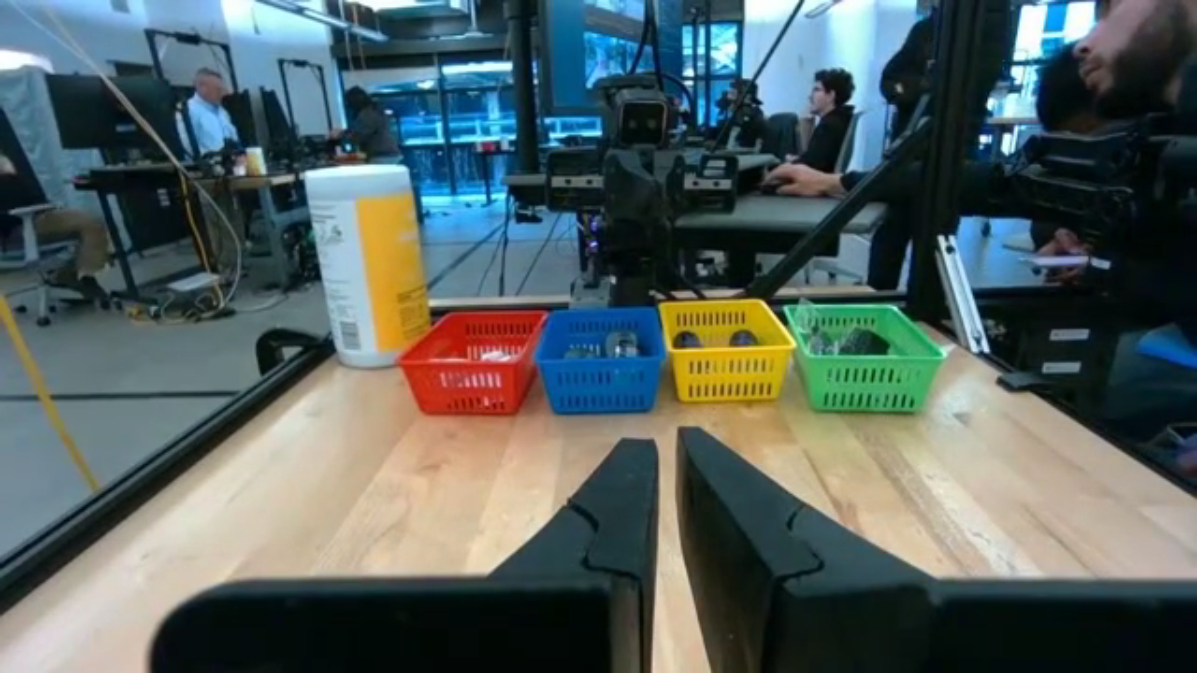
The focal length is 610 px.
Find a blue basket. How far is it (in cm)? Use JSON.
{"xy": [605, 384], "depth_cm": 52.3}
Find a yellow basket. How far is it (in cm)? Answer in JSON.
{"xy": [721, 372], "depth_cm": 53.8}
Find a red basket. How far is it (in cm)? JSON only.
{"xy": [462, 384], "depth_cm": 53.8}
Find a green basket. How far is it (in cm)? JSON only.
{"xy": [853, 382], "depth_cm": 50.5}
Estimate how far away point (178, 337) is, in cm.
295.2
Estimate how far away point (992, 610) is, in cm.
3.5
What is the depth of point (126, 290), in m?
3.39
